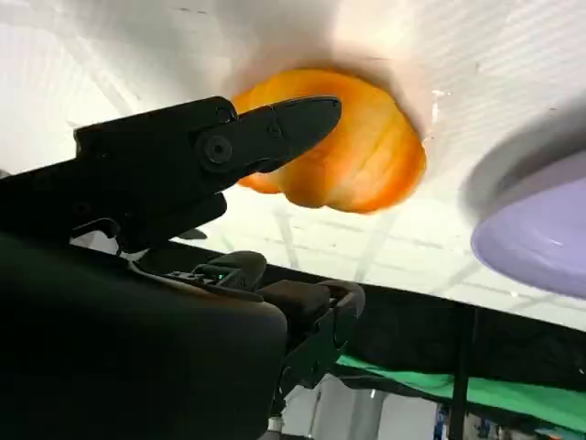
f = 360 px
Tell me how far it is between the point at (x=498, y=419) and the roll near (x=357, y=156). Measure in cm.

Around 125.6 centimetres, point to point.

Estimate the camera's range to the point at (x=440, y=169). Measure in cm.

The camera is 19.7 centimetres from the point at (x=440, y=169).

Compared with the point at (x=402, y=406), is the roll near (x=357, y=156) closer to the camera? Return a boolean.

true

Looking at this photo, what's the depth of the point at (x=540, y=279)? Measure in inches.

Looks like 9.7 inches.

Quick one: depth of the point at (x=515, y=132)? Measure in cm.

Looks like 15.6 centimetres.

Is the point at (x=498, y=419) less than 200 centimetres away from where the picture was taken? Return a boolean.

true

